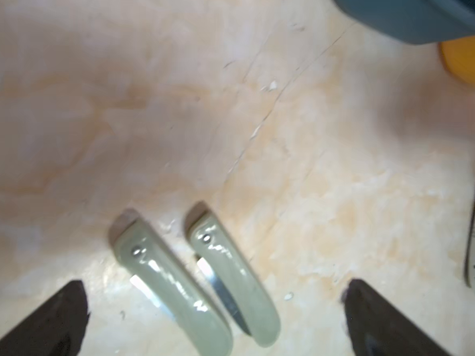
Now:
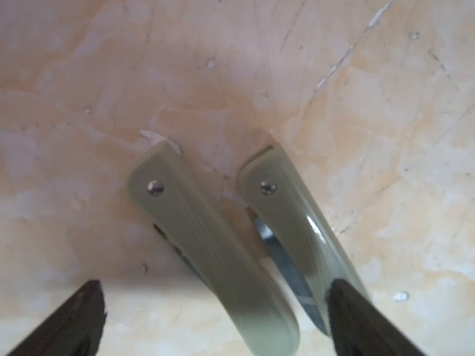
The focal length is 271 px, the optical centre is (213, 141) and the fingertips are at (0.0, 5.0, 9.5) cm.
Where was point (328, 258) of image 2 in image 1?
[245, 279]
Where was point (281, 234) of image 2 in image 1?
[216, 268]
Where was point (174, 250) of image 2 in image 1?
[146, 295]
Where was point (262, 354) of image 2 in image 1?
out of view
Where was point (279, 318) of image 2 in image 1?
[219, 330]
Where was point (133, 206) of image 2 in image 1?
[117, 267]
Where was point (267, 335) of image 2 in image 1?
[212, 344]
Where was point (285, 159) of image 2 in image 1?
[214, 218]
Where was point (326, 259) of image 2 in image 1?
[244, 280]
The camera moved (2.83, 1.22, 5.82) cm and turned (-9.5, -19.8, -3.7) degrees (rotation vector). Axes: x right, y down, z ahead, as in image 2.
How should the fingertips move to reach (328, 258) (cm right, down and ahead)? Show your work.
Same point in image 1: (245, 279)
Lens distortion: small, but non-square pixels can throw off triangulation
Estimated depth: about 10.6 cm
Right of the camera: about 4.5 cm
Down from the camera: about 4.3 cm
From the fingertips = (right, down, depth) - fingertips = (4.5, 4.3, 10.6) - (0.0, 5.0, 9.5) = (4.5, -0.7, 1.1) cm
Between the fingers? maybe
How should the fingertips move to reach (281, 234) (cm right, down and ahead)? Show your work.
Same point in image 1: (216, 268)
Lens distortion: small
Corrected for the turn = (216, 268) rotated by (9.5, 19.8, 3.7) degrees = (304, 225)
Shift in x = 304 - 281 = 23 px
Pixels from centre = 304 - 213 = 91 px
Depth = (focal length * move right - pixels from centre * move ahead) / shift = (271 * 2.83 - 91 * 5.82) / 23 = (766.93 - 529.62) / 23 = 237.31 / 23 = 10.3 cm
Right of the camera: about 2.6 cm
Down from the camera: about 3.3 cm
From the fingertips = (right, down, depth) - fingertips = (2.6, 3.3, 10.3) - (0.0, 5.0, 9.5) = (2.6, -1.7, 0.8) cm
Between the fingers? maybe
